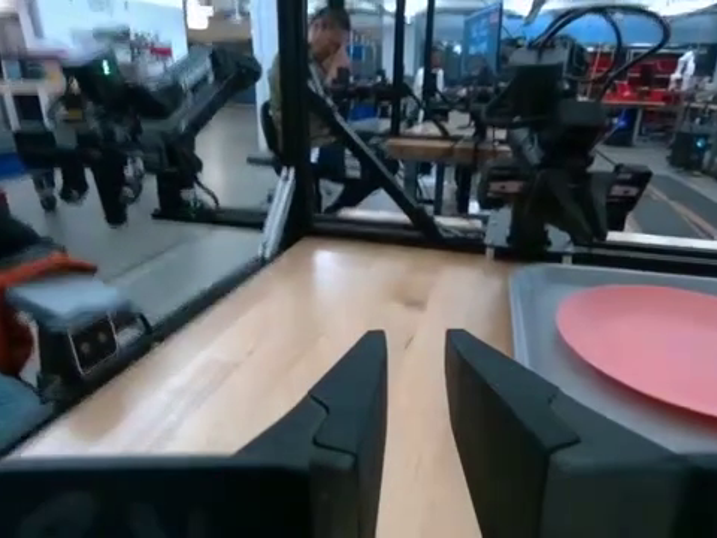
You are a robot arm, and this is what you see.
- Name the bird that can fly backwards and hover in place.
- hummingbird
- Say the depth of the spot at (229, 423). (Unit: centimeters) Reply in plain English.
- Relative to the camera, the spot at (229, 423) sits at a depth of 34.9 centimeters.
- Is the spot at (360, 458) further back in the scene than the person at pixel (330, 36)? Return a boolean.
- False
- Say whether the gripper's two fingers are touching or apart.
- slightly apart
- how much farther is the spot at (456, 156) compared to the spot at (278, 344)
(Unit: centimeters) Reply in plain English.
- Subtracting the depth of the spot at (278, 344) from that of the spot at (456, 156) gives 129.6 centimeters.
- What's the range from the camera to the spot at (272, 242) (centimeters)? Reply in plain English.
- The distance from the camera to the spot at (272, 242) comes out to 69.7 centimeters.
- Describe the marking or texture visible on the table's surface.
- wood grain with a darker knot
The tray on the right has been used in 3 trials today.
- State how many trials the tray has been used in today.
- 3 trials
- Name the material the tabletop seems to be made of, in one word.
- wood
